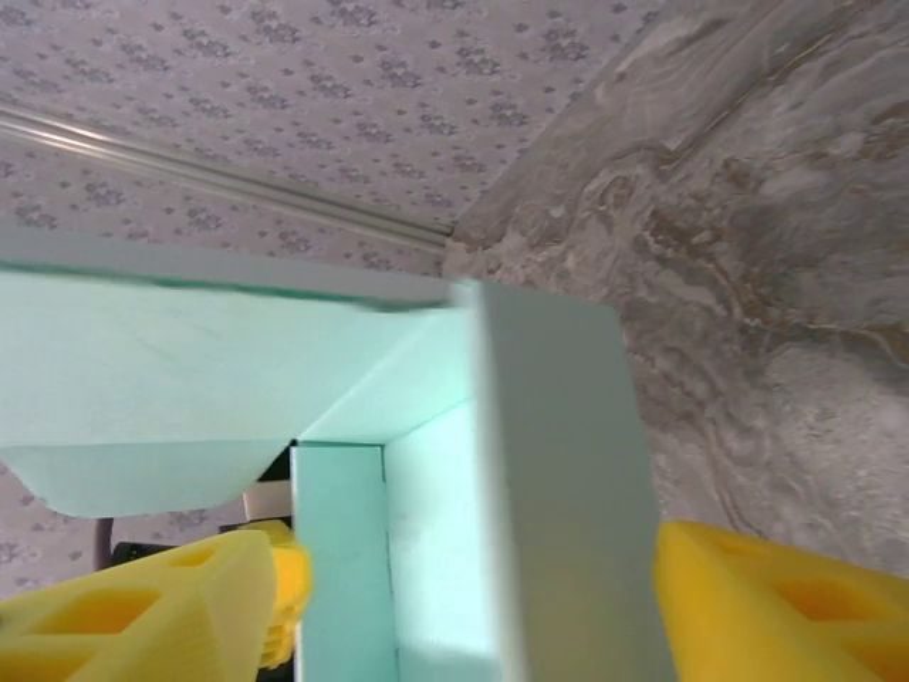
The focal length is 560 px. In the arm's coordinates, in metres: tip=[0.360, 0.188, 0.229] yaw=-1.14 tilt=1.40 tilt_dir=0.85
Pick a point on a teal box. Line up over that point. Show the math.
Teal box: pixel (526, 553)
Where the gripper would land: (522, 559)
Offset right in the picture ≈ 0.005 m
Offset up in the picture ≈ -0.001 m
Picture right, in the arm's axes = (cos(yaw), sin(yaw)) = (cos(-1.14), sin(-1.14)) = (0.418, -0.909)
Picture up, in the arm's axes = (-sin(yaw), cos(yaw)) = (0.909, 0.418)
Move = offset right × picture right + offset up × picture up = 0.005 × (0.418, -0.909) + (-0.001) × (0.909, 0.418) = (0.001, -0.005) m
New position = tip + move = (0.360, 0.188) + (0.001, -0.005) = (0.361, 0.183) m
Length of the move = √(0.001² + (-0.005)²) = 0.005 m
Lined up before moving (within 0.02 m)? 0.005 < 0.02, so yes
